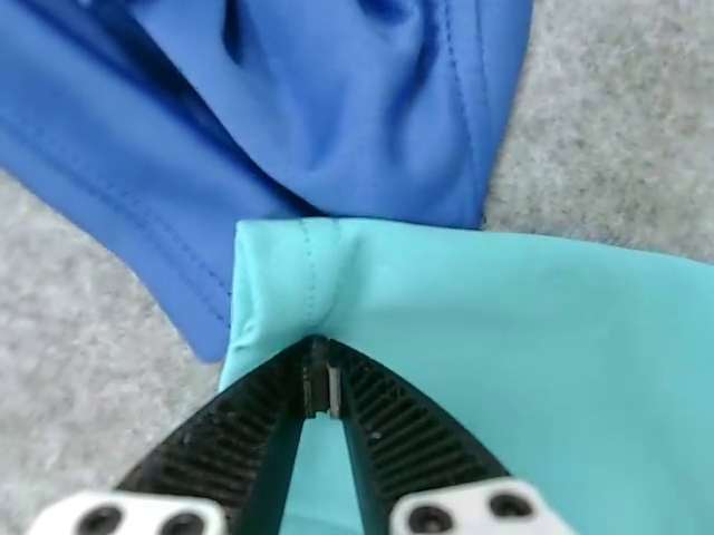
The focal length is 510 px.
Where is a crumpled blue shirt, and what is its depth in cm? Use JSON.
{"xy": [336, 112], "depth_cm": 9.4}
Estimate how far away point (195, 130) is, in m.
0.106
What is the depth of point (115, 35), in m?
0.104
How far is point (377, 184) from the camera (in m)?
0.096
